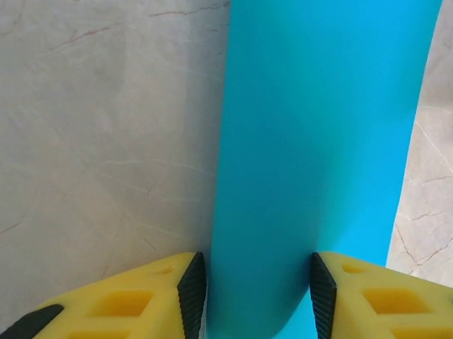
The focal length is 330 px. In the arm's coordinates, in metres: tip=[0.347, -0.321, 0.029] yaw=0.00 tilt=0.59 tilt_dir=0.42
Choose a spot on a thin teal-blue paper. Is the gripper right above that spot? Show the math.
Thin teal-blue paper: pixel (334, 17)
Where the gripper would land: (256, 268)
Error right in the picture ≈ 0.024 m
Error up in the picture ≈ 0.069 m
Picture right, in the arm's axes = (cos(yaw), sin(yaw)) = (cos(0.00), sin(0.00)) = (1.000, 0.000)
Picture up, in the arm's axes = (-sin(yaw), cos(yaw)) = (0.000, 1.000)
Move = error right × picture right + error up × picture up = 0.024 × (1.000, 0.000) + 0.069 × (0.000, 1.000) = (0.024, 0.069) m
Goal = tip + move = (0.347, -0.321) + (0.024, 0.069) = (0.371, -0.252) m
Length of the move = √(0.024² + 0.069²) = 0.073 m
Lined up (within 0.02 m)? 0.073 ≥ 0.02, so no
